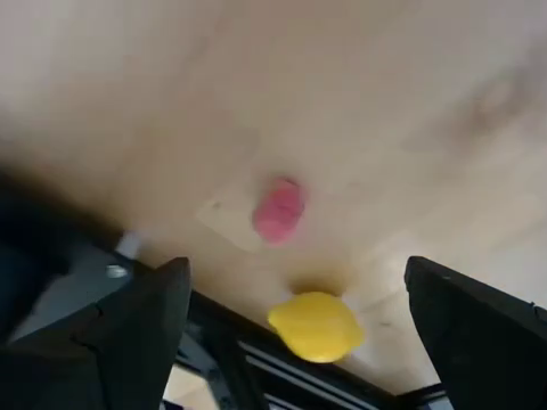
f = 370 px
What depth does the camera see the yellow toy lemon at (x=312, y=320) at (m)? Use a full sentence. In camera coordinates, the yellow toy lemon at (x=312, y=320) has a depth of 0.227 m.
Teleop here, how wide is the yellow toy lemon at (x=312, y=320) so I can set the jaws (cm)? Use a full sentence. For the yellow toy lemon at (x=312, y=320), the width is 4.4 cm.
